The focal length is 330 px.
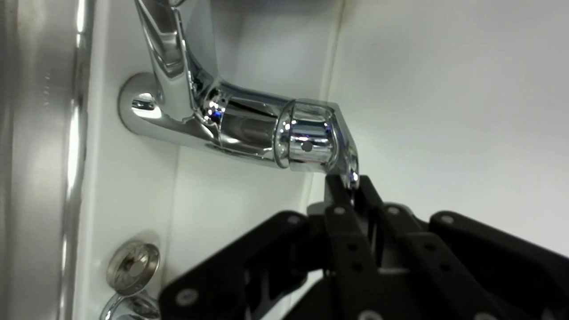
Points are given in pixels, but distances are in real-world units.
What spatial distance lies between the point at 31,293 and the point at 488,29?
1.515ft

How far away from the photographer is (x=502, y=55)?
0.796 ft

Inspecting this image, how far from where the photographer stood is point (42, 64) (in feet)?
0.901

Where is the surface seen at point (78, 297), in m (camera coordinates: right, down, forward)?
(-0.189, 0.123, 0.297)

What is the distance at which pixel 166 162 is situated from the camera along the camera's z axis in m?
0.343

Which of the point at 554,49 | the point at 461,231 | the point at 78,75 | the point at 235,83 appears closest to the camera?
the point at 461,231

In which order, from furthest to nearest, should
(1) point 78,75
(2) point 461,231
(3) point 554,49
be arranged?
(1) point 78,75 → (3) point 554,49 → (2) point 461,231

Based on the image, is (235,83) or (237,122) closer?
(237,122)

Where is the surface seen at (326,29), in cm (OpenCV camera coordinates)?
(3.5, -11.5, 28.4)

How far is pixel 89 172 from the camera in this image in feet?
0.909

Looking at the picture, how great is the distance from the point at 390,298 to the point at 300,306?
0.89 inches

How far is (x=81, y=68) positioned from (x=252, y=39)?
0.146m

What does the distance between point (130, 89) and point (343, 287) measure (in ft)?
0.880

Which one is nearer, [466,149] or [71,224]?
[466,149]

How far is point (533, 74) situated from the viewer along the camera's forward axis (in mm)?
236

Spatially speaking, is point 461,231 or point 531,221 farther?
point 531,221

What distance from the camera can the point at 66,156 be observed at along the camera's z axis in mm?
278

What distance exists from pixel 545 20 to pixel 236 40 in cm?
24.7

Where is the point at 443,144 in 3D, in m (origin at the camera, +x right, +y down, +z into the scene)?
(0.127, -0.013, 0.263)

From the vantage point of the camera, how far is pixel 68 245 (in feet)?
0.946

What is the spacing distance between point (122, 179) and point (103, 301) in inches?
4.71

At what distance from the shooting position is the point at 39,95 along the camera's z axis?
280 millimetres

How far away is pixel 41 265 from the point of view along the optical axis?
304 mm
